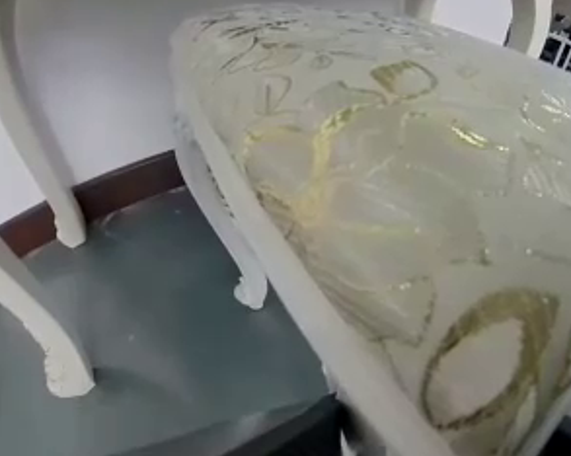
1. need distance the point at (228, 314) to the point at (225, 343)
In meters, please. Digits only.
0.052
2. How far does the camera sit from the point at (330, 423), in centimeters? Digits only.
7.6
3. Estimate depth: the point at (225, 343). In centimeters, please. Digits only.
46.6
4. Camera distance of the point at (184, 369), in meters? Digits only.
0.447
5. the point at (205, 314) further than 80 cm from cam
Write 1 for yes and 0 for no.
0
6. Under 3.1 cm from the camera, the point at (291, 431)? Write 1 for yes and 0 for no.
0
